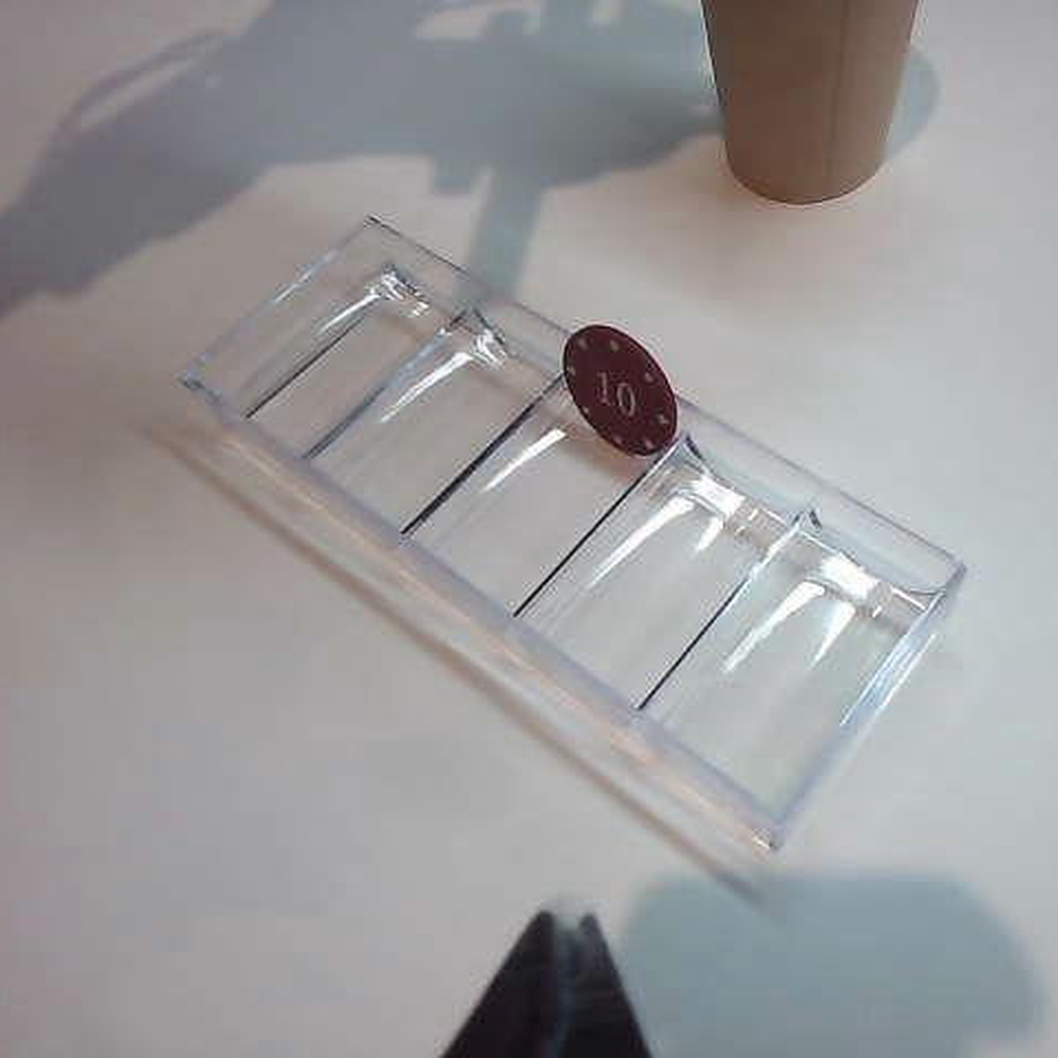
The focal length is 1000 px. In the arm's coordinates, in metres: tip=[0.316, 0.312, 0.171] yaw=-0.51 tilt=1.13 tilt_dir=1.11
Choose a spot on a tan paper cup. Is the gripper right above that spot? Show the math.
Tan paper cup: at (805, 67)
Where the gripper would land: below the image
Error right in the image ≈ 0.037 m
Error up in the image ≈ 0.239 m
Image right, in the arm's axes = (cos(yaw), sin(yaw)) = (cos(-0.51), sin(-0.51)) = (0.873, -0.488)
Image up, in the arm's axes = (-sin(yaw), cos(yaw)) = (0.488, 0.873)
Move = error right × image right + error up × image up = 0.037 × (0.873, -0.488) + 0.239 × (0.488, 0.873) = (0.149, 0.191) m
Goal = tip + move = (0.316, 0.312) + (0.149, 0.191) = (0.465, 0.503) m
Length of the move = √(0.149² + 0.191²) = 0.242 m
Lined up (within 0.02 m)? 0.242 ≥ 0.02, so no
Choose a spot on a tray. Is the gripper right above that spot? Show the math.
Tray: at (706, 616)
Where the gripper would land: below the image
Error right in the image ≈ 0.006 m
Error up in the image ≈ 0.098 m
Image right, in the arm's axes = (cos(yaw), sin(yaw)) = (cos(-0.51), sin(-0.51)) = (0.873, -0.488)
Image up, in the arm's axes = (-sin(yaw), cos(yaw)) = (0.488, 0.873)
Move = error right × image right + error up × image up = 0.006 × (0.873, -0.488) + 0.098 × (0.488, 0.873) = (0.053, 0.083) m
Goal = tip + move = (0.316, 0.312) + (0.053, 0.083) = (0.369, 0.395) m
Length of the move = √(0.053² + 0.083²) = 0.098 m
Lined up (within 0.02 m)? 0.098 ≥ 0.02, so no
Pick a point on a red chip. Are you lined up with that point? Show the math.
Red chip: at (618, 386)
Where the gripper would land: below the image
Error right in the image ≈ -0.016 m
Error up in the image ≈ 0.153 m
Image right, in the arm's axes = (cos(yaw), sin(yaw)) = (cos(-0.51), sin(-0.51)) = (0.873, -0.488)
Image up, in the arm's axes = (-sin(yaw), cos(yaw)) = (0.488, 0.873)
Move = error right × image right + error up × image up = -0.016 × (0.873, -0.488) + 0.153 × (0.488, 0.873) = (0.061, 0.141) m
Goal = tip + move = (0.316, 0.312) + (0.061, 0.141) = (0.377, 0.453) m
Length of the move = √(0.061² + 0.141²) = 0.154 m
Lined up (within 0.02 m)? 0.154 ≥ 0.02, so no
